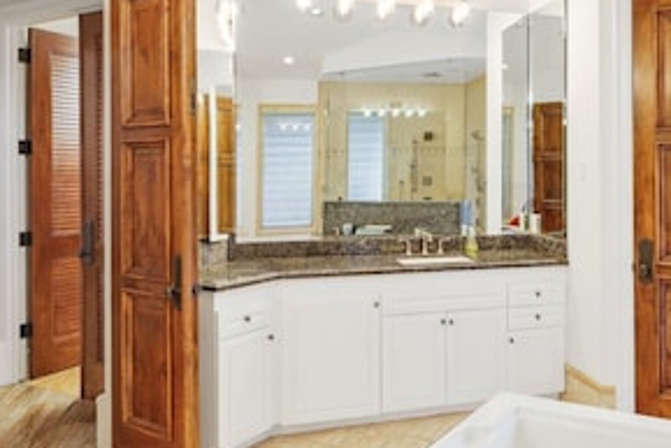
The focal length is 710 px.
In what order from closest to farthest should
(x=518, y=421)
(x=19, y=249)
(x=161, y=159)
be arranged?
(x=518, y=421) → (x=161, y=159) → (x=19, y=249)

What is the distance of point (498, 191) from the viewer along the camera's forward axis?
153 inches

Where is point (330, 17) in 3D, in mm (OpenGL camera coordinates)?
(-9, 1117, -3808)

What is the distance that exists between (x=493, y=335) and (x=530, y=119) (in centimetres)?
122

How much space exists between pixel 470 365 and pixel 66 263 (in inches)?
102

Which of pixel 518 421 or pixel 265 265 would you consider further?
pixel 265 265

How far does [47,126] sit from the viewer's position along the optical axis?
4436mm

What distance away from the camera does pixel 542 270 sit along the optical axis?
3465 mm

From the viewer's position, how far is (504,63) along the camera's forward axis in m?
3.88

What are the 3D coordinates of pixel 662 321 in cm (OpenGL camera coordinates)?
(148, -44, -304)

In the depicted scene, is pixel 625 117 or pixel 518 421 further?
pixel 625 117

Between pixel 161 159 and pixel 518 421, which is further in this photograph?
pixel 161 159

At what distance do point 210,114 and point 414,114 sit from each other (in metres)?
1.10

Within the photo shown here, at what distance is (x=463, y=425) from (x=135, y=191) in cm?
163

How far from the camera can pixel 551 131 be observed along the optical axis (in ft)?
12.0

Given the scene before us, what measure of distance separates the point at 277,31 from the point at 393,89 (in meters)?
0.69

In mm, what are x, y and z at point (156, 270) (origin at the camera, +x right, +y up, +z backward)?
(-657, -168, -2887)

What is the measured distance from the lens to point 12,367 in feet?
14.7

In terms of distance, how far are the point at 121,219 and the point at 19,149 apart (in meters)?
1.65

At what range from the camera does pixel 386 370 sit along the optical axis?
11.2 ft

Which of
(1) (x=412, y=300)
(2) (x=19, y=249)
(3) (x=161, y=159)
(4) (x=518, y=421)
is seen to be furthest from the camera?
(2) (x=19, y=249)

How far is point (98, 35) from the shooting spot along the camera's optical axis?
374 centimetres

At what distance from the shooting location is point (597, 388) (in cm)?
326
